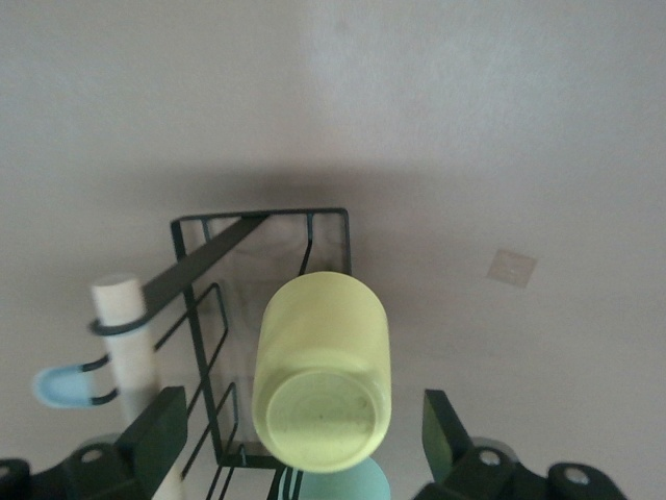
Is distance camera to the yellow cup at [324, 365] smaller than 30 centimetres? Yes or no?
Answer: yes
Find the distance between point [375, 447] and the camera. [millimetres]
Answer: That's 160 millimetres.
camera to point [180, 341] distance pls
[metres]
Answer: I'd say 0.335 metres.
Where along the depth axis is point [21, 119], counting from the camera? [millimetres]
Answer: Maybe 289 millimetres.
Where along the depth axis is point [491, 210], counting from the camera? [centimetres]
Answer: It's roughly 27.8 centimetres from the lens.
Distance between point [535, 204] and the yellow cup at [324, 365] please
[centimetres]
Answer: approx 20.0 centimetres
